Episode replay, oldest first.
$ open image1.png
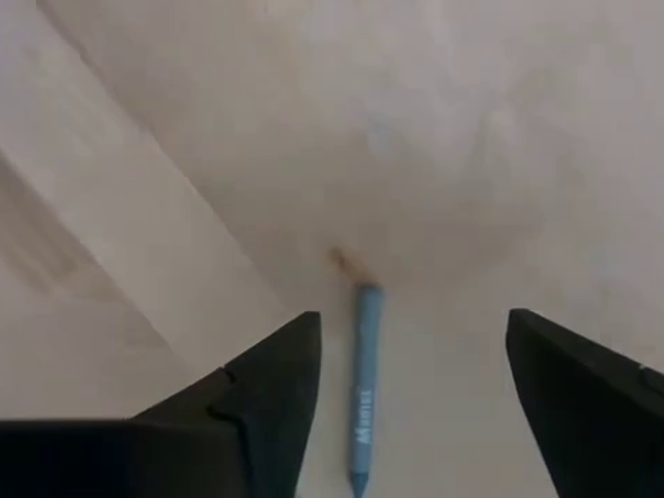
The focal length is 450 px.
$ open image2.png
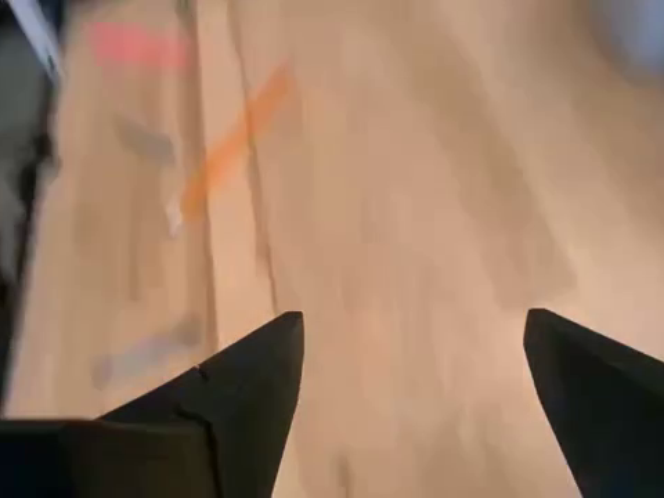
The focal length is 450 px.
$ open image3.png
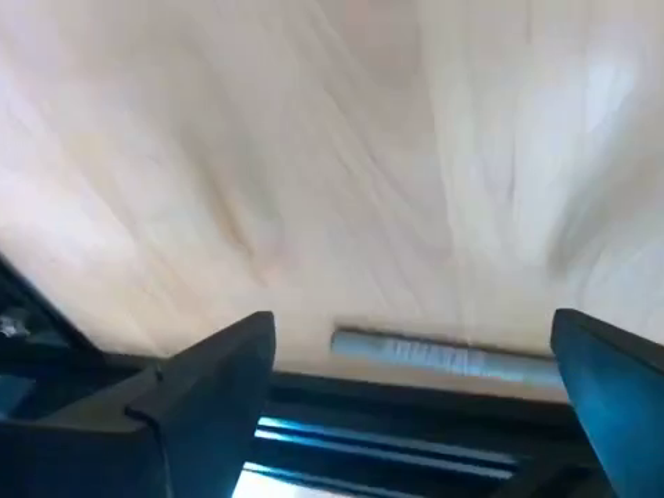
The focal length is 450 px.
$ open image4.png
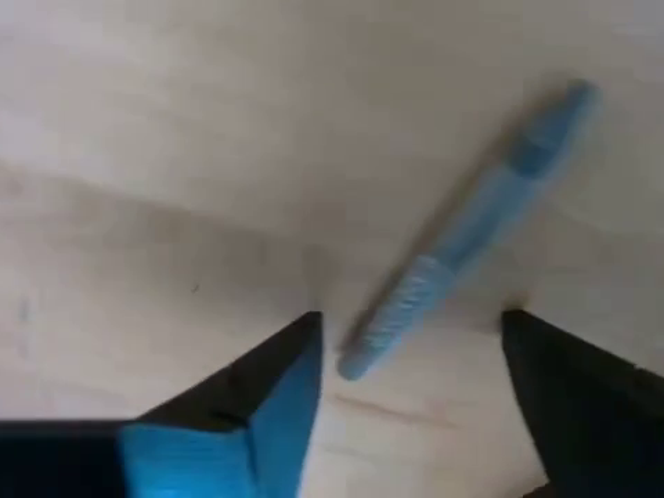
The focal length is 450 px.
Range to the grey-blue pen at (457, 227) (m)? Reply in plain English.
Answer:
Seen from the camera, the grey-blue pen at (457, 227) lies at a depth of 0.091 metres.
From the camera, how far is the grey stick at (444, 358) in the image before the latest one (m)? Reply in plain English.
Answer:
The depth of the grey stick at (444, 358) in the image before the latest one is 0.153 metres.
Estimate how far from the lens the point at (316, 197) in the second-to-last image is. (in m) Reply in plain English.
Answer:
The range from the camera to the point at (316, 197) in the second-to-last image is 0.121 metres.
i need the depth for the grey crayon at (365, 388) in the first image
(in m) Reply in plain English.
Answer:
The camera is separated from the grey crayon at (365, 388) in the first image by 0.170 metres.
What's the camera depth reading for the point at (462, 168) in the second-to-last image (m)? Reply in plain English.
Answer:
Looking through the camera, the point at (462, 168) in the second-to-last image is about 0.101 metres away.
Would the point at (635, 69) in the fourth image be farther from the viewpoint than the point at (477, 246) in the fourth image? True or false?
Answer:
false
